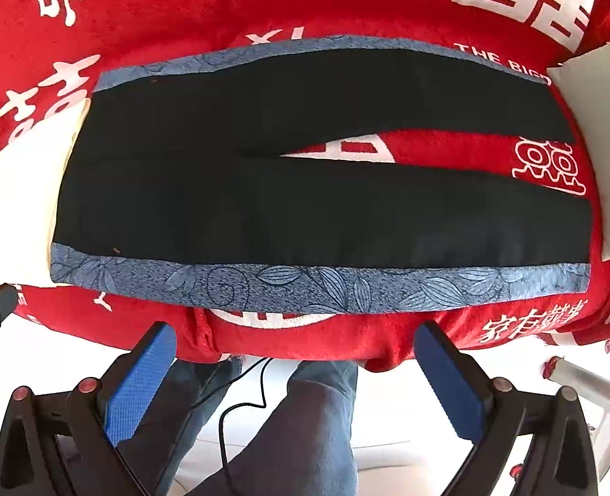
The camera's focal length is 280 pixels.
The spot at 508,338 — depth? Tell me briefly.
Answer:
It's 0.334m away.
How far is the spot at 451,82 from where the picture was taken? Tell me briefly.
Answer:
I'd say 0.307m.
Estimate depth: the spot at 251,267. Tell me briefly.
Answer:
The spot at 251,267 sits about 0.298m away.
